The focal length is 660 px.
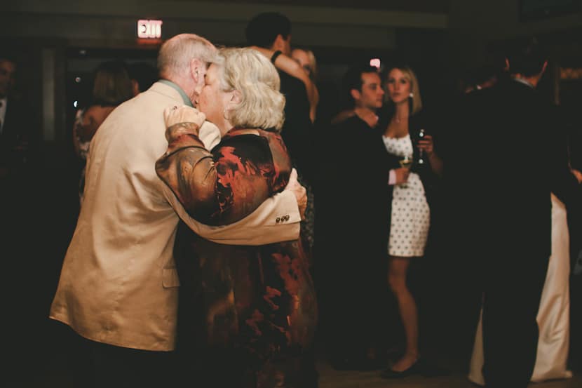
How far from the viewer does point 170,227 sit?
193 centimetres

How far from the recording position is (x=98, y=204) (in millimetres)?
1910

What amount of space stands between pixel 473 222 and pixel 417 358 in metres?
1.21

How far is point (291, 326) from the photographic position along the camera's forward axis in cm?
182

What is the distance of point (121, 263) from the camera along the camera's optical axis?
1.88 m

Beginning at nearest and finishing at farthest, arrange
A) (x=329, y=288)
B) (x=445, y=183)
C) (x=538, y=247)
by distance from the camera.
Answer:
(x=538, y=247)
(x=445, y=183)
(x=329, y=288)

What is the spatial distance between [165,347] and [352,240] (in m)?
2.10

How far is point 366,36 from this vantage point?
949 centimetres

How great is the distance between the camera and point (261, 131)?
183 centimetres

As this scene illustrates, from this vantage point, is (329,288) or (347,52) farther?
(347,52)

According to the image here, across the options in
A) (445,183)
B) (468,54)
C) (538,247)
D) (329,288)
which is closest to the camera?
(538,247)

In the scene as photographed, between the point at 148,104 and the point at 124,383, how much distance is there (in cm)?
82

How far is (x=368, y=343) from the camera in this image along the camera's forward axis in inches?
156

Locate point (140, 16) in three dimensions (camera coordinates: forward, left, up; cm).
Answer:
(842, 190, 225)

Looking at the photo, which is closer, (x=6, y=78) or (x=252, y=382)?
(x=252, y=382)

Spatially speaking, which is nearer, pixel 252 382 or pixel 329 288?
pixel 252 382

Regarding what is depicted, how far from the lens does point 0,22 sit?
8266 millimetres

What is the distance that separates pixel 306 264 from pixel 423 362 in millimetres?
2264

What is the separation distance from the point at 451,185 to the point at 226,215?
1720 mm

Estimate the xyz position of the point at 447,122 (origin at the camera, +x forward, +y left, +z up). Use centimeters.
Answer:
(322, -76, 35)

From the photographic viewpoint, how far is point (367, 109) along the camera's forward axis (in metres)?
3.87

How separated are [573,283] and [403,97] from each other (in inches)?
73.8

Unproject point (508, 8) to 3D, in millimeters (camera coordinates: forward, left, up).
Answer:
(7887, -2574, 2204)
